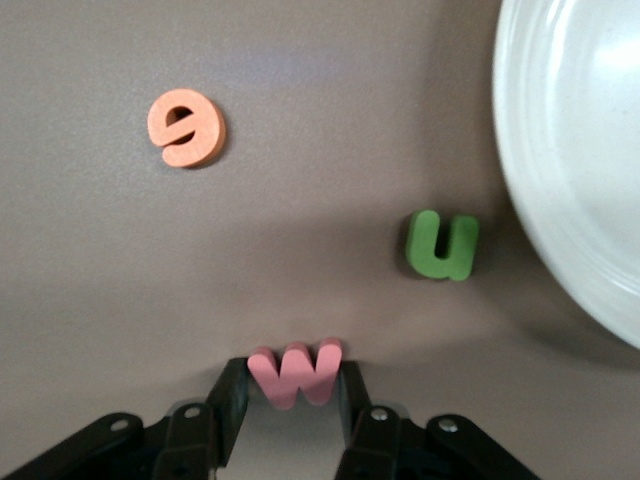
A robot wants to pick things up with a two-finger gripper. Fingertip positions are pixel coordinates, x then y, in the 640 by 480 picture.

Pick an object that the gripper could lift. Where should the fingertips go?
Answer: [[169, 196], [212, 65]]

